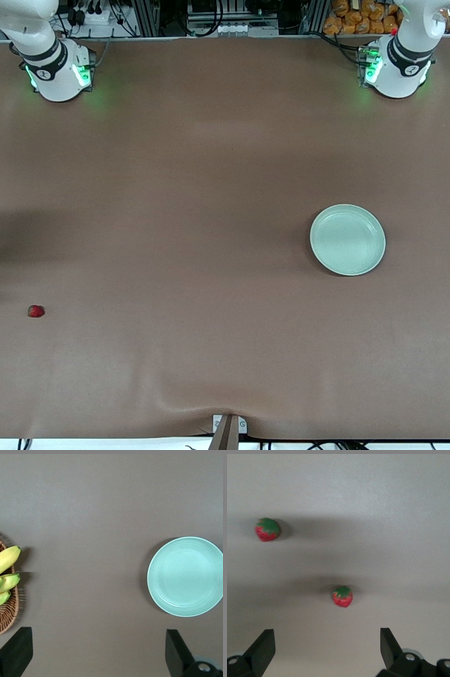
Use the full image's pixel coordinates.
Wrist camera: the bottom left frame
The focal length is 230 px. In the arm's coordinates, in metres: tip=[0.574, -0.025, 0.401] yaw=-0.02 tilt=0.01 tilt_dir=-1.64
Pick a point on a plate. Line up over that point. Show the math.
Plate: at (188, 575)
Where the gripper would land: (109, 565)
Gap right in the image ≈ 0.196 m
Gap up in the image ≈ -0.030 m
Image right, in the arm's axes = (cos(yaw), sin(yaw)) = (cos(-0.02), sin(-0.02)) = (1.000, -0.020)
Image up, in the arm's axes = (-sin(yaw), cos(yaw)) = (0.020, 1.000)
Move = gap right × image right + gap up × image up = 0.196 × (1.000, -0.020) + (-0.030) × (0.020, 1.000) = (0.195, -0.034) m
New position = tip + move = (0.574, -0.025) + (0.195, -0.034) = (0.769, -0.059) m
Distance to move = √(0.195² + (-0.034)²) = 0.198 m
Lined up to begin with (within 0.02 m)? 0.198 ≥ 0.02, so no
